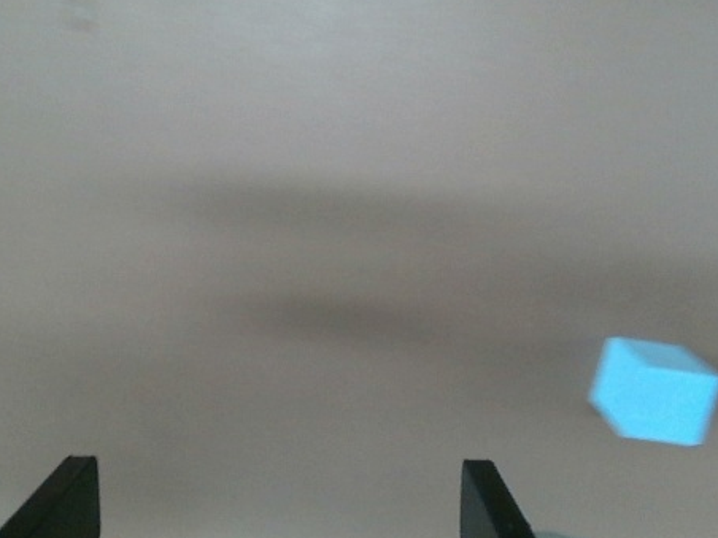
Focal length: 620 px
| the spot at pixel (580, 56) distance from viewpoint | 46.7 cm |
| camera-nearest of the spot at pixel (270, 7) and the spot at pixel (432, 451) | the spot at pixel (270, 7) |
| dist the spot at pixel (580, 56) to the spot at pixel (590, 78) | 1.9 cm |
| estimated 3D distance, the spot at pixel (270, 7) to the spot at pixel (138, 275) | 23.6 cm |
